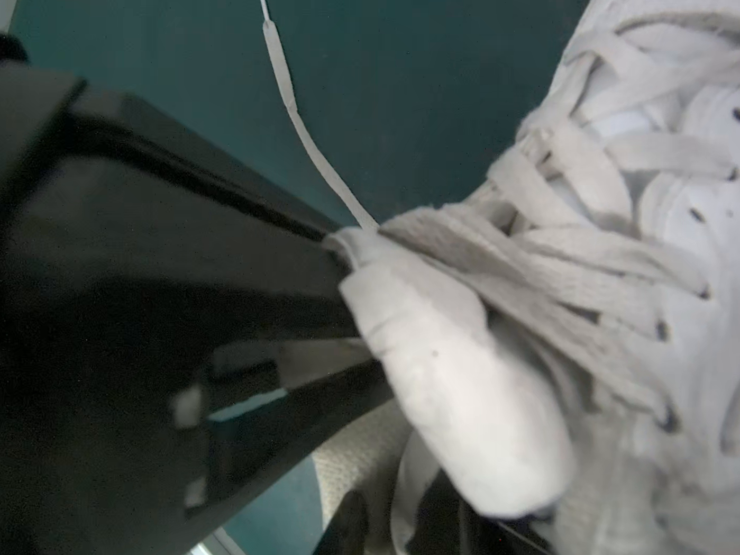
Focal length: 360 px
The TCP reaches the white shoe after a tool-frame translation of 4.6 cm right, 6.9 cm up and 0.5 cm forward.
